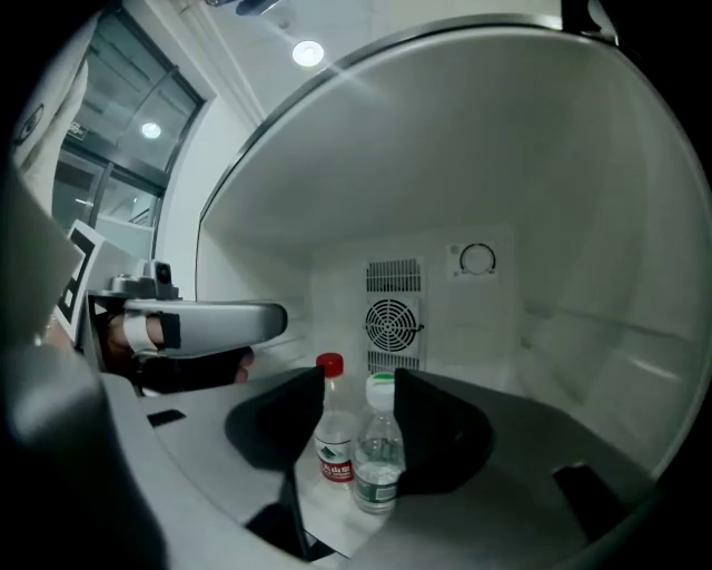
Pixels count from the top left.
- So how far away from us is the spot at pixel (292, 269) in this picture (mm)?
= 300
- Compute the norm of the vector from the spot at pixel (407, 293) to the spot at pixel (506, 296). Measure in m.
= 0.132
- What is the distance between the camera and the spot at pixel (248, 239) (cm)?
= 22.4
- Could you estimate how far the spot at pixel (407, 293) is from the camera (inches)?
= 9.4
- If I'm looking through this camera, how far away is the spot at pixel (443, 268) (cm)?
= 21.2
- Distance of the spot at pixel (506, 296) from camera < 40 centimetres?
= Yes.
